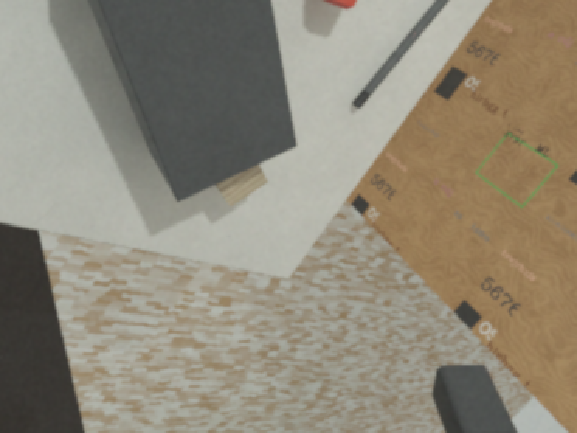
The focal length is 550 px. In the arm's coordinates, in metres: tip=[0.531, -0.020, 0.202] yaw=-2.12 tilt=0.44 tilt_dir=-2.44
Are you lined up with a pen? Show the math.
Pen: at (414, 33)
Spot straight below the gripper: (3, 2)
Offset right in the picture ≈ 0.242 m
Offset up in the picture ≈ -0.060 m
Picture right, in the arm's axes = (cos(yaw), sin(yaw)) = (cos(-2.12), sin(-2.12)) = (-0.522, -0.853)
Picture up, in the arm's axes = (-sin(yaw), cos(yaw)) = (0.853, -0.522)
Move = offset right × picture right + offset up × picture up = 0.242 × (-0.522, -0.853) + (-0.060) × (0.853, -0.522) = (-0.178, -0.175) m
Goal = tip + move = (0.531, -0.020) + (-0.178, -0.175) = (0.353, -0.195) m
Distance to move = √((-0.178)² + (-0.175)²) = 0.250 m
Lined up (within 0.02 m)? 0.250 ≥ 0.02, so no
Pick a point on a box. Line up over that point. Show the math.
Box: at (182, 14)
Spot straight below the gripper: (3, 2)
Offset right in the picture ≈ 0.069 m
Offset up in the picture ≈ 0.000 m
Picture right, in the arm's axes = (cos(yaw), sin(yaw)) = (cos(-2.12), sin(-2.12)) = (-0.522, -0.853)
Picture up, in the arm's axes = (-sin(yaw), cos(yaw)) = (0.853, -0.522)
Move = offset right × picture right + offset up × picture up = 0.069 × (-0.522, -0.853) + 0.000 × (0.853, -0.522) = (-0.036, -0.059) m
Goal = tip + move = (0.531, -0.020) + (-0.036, -0.059) = (0.495, -0.079) m
Distance to move = √((-0.036)² + (-0.059)²) = 0.069 m
Lined up to begin with (within 0.02 m)? 0.069 ≥ 0.02, so no
